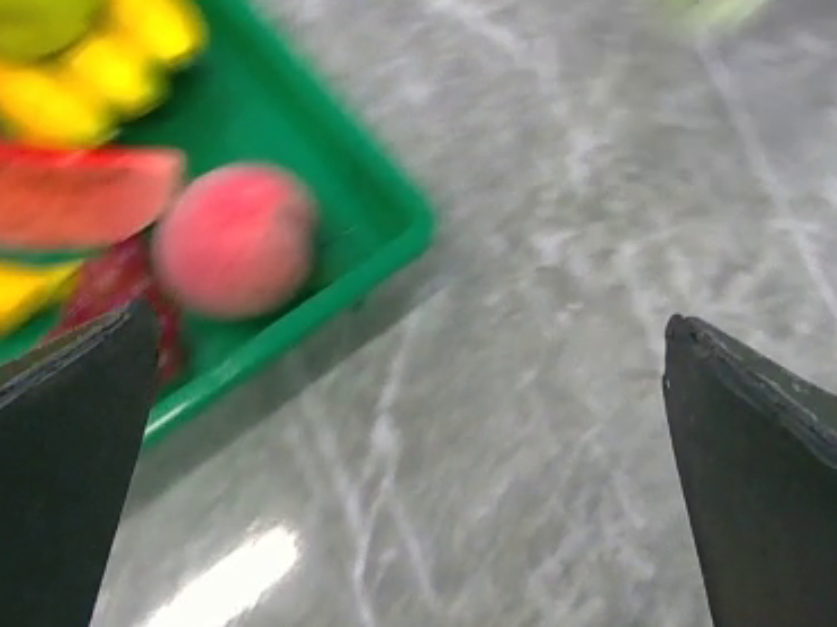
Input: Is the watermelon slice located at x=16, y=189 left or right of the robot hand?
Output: left
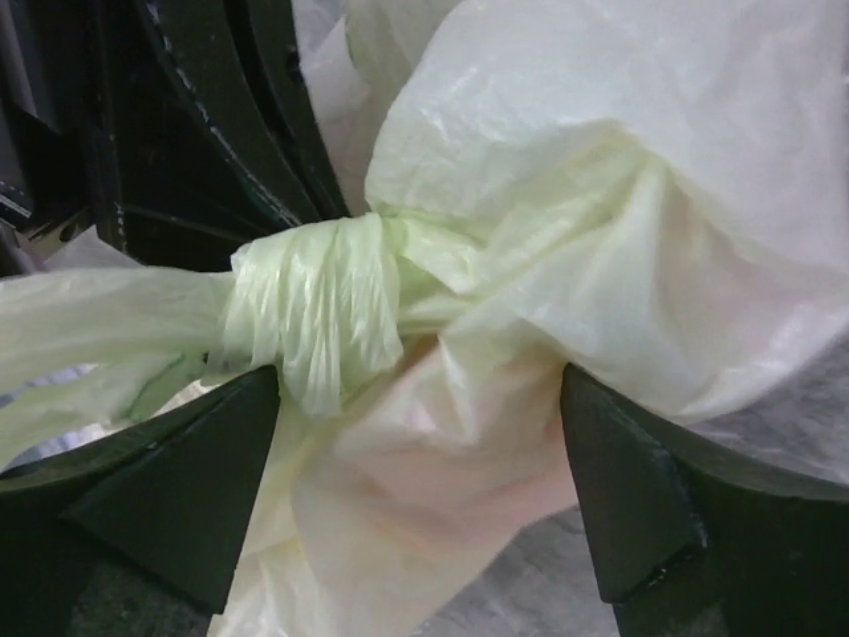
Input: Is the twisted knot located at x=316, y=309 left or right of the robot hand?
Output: left
